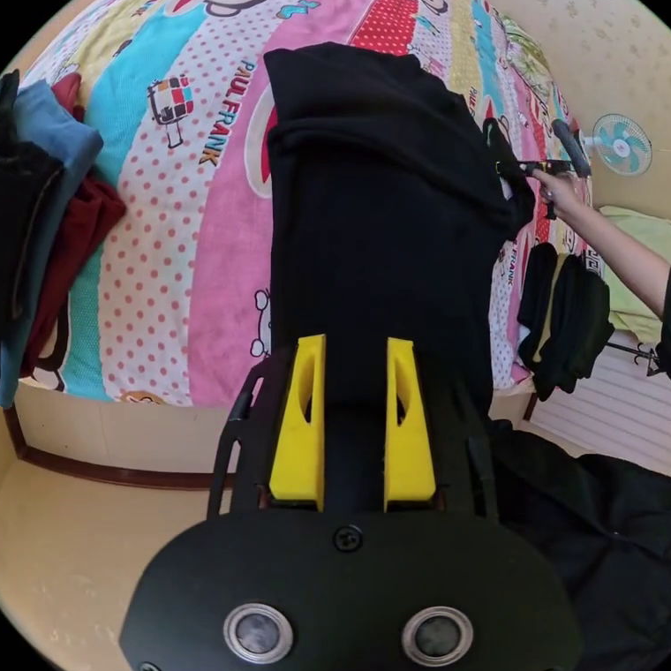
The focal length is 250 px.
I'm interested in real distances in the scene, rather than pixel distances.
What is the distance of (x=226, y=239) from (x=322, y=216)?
0.110 metres

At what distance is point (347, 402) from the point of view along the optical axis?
322mm

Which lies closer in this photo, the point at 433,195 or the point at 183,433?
the point at 433,195

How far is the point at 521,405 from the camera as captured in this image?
198.7 centimetres

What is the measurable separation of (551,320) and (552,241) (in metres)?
0.331

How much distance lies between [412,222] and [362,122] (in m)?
0.147

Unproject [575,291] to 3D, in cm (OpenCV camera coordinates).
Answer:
(55.4, -11.0, 40.6)

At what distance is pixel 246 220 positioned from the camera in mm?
249

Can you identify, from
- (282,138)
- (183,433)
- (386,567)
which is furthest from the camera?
(183,433)

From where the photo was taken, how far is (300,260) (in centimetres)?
26.9

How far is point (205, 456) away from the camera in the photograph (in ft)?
2.835

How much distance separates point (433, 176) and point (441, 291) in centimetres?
17.2

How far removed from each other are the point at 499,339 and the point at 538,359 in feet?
0.536

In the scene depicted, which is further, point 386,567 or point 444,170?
point 444,170

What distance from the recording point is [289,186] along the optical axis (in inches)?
9.78

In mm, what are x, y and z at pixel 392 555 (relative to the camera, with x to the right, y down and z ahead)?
(11, 48, 40)

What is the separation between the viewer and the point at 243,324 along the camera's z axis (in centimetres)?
26.1

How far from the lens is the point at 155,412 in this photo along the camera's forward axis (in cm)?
75.4

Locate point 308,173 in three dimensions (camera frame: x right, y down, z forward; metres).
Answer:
(-0.034, -0.187, 0.255)

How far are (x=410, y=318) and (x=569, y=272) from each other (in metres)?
0.468

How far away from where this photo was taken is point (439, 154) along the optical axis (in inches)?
11.59

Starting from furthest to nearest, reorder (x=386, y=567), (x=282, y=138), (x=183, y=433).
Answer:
(x=183, y=433)
(x=282, y=138)
(x=386, y=567)
